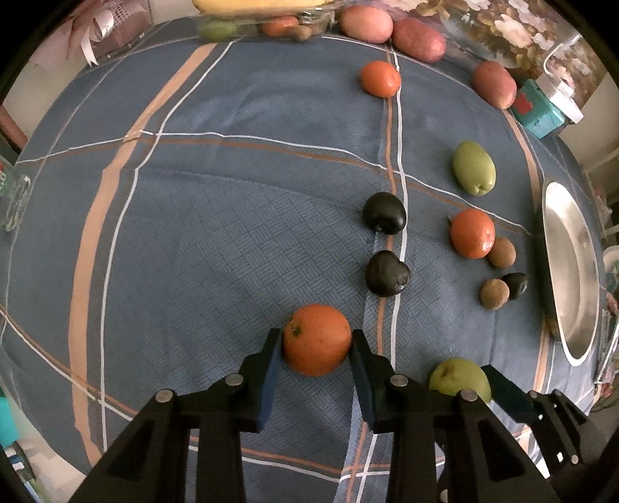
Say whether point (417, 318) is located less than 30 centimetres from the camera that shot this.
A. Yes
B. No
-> A
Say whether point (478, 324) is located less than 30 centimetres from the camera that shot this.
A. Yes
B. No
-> A
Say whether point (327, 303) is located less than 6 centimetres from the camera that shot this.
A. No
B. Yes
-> A
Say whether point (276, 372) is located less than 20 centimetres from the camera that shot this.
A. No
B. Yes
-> B
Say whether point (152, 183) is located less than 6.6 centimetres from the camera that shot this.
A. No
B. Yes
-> A
